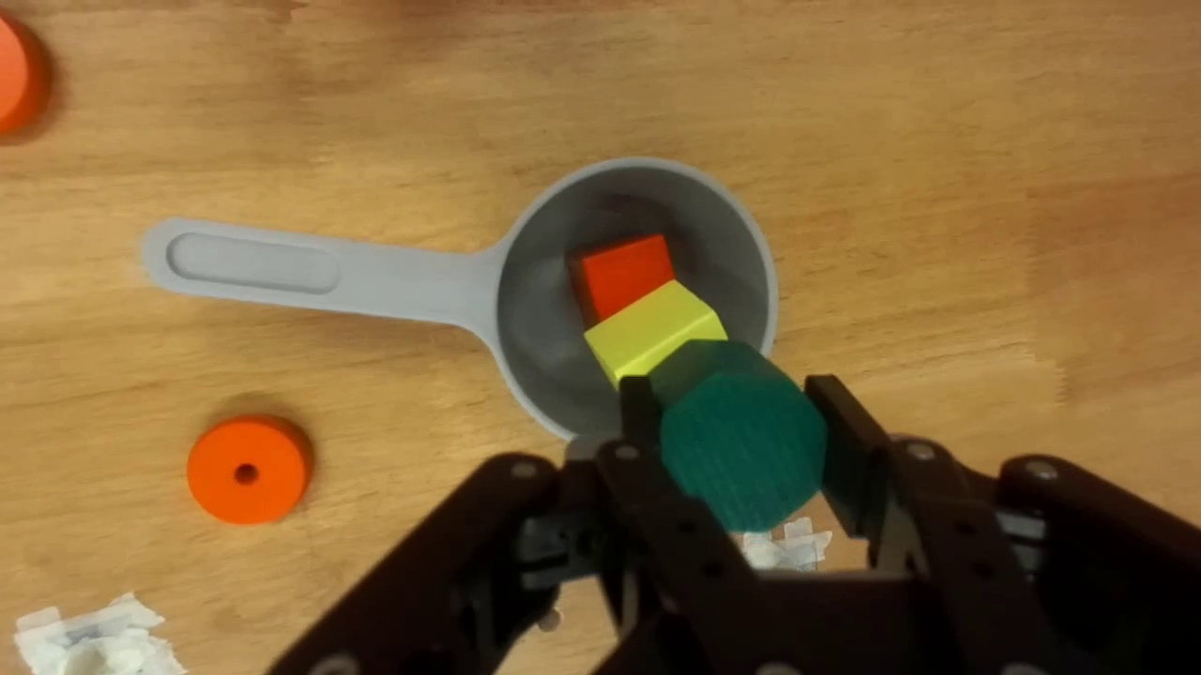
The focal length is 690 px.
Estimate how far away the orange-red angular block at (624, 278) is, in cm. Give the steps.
Physical span ≈ 2.0 cm
Opposite edges: (615, 243), (631, 303)
Apparent span = √((631 - 615)² + (303 - 243)²) = 62 px
Distance from the camera = focal length × physical span / apparent span = 690 × 2.0 / 62 = 22.3 cm
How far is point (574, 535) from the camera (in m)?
0.12
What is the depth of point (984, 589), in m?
0.08
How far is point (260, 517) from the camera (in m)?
0.23
